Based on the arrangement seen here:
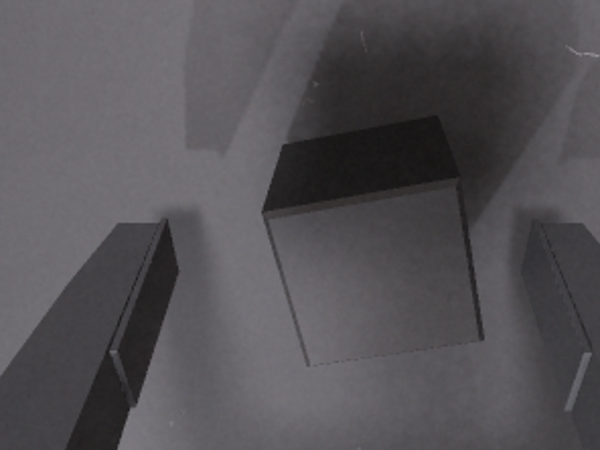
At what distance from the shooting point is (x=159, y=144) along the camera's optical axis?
124 mm

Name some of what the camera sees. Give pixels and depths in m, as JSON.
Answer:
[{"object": "cube", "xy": [373, 242], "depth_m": 0.095}]

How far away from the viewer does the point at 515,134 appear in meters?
0.116

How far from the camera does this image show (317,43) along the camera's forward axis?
0.365 feet

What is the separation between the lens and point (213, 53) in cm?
11.4

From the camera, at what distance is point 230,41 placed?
11.3 cm

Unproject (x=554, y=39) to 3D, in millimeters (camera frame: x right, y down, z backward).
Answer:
(46, -34, -107)

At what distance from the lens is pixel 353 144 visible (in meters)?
0.111

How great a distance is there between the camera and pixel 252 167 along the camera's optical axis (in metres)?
0.125

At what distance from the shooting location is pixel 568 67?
4.29 inches

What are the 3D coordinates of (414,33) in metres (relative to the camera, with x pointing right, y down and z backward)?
(0.021, -0.035, -0.109)
